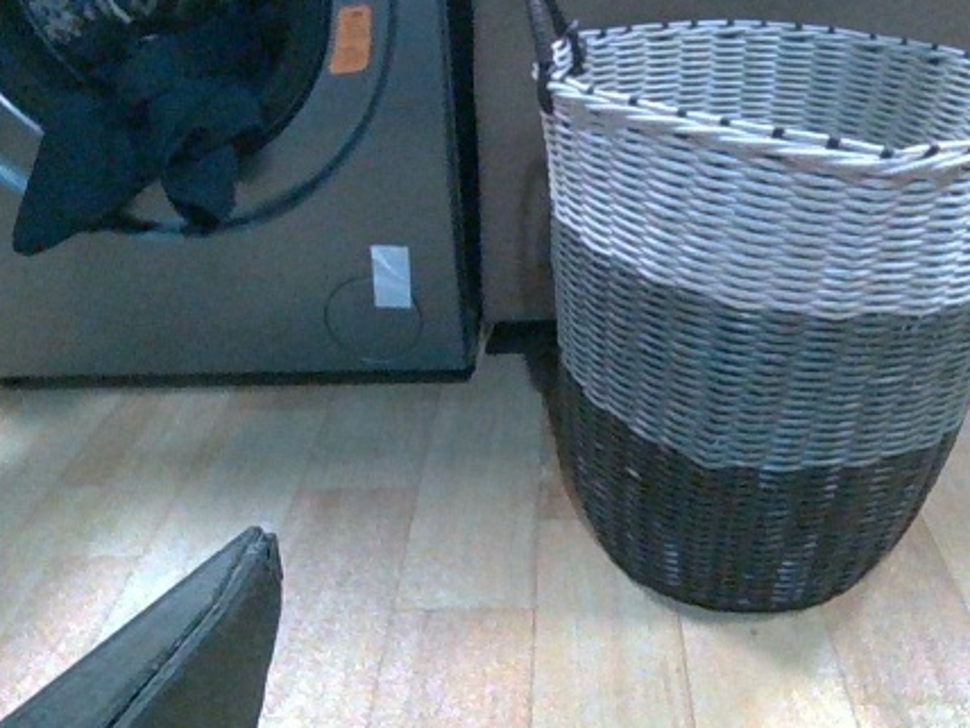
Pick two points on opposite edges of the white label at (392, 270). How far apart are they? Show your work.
Actual size ≈ 6.8 cm
Edges: (392, 248), (392, 307)
Size in the image = 307 - 248 = 59 px
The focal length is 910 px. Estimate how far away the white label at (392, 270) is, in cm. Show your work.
Distance from the camera = focal length · actual size / size in the image = 910 · 6.8 / 59 = 104.9 cm
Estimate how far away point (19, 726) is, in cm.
7.0
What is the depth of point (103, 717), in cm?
7.1
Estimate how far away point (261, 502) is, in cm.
90.0
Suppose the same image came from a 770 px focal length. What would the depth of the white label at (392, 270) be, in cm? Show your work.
Distance from the camera = focal length · actual size / size in the image = 770 · 6.8 / 59 = 88.7 cm
